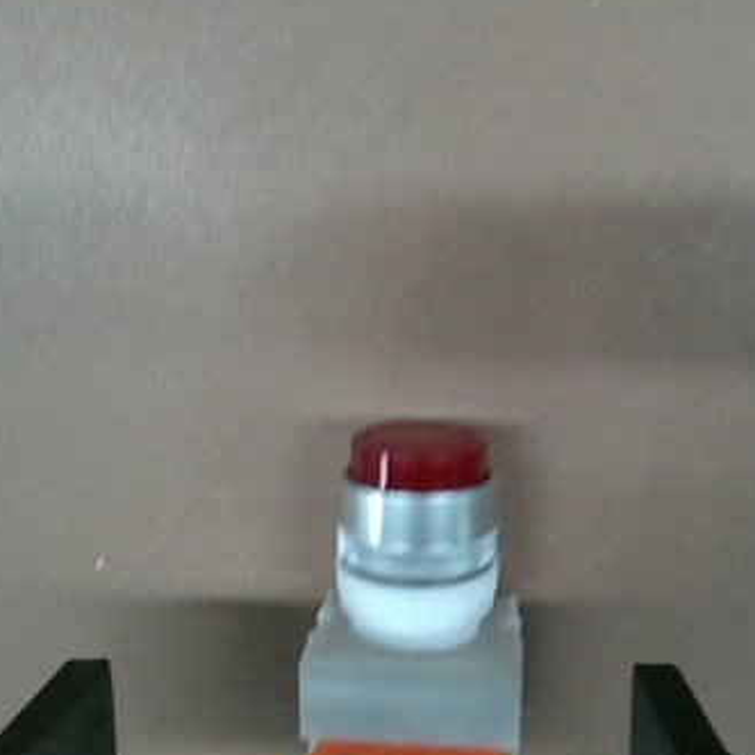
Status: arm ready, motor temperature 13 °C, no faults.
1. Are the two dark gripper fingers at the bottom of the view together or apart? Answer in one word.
Apart
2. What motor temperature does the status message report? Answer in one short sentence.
The motor temperature is 13 °C.
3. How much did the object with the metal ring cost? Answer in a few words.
Can't tell from the photo.
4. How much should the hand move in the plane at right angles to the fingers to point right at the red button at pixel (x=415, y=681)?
0.3 inches right; 0.6 inches up
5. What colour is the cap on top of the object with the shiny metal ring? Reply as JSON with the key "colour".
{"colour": "red"}
